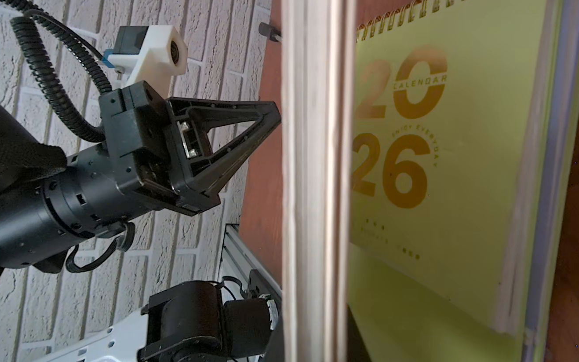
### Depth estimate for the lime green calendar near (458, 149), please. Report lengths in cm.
12 cm

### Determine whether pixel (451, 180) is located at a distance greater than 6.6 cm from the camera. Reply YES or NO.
YES

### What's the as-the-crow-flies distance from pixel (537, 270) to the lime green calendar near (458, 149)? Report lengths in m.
0.05 m

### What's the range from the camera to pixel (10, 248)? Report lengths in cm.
21 cm

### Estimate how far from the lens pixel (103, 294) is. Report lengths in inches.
25 in

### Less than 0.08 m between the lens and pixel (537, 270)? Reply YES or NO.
NO

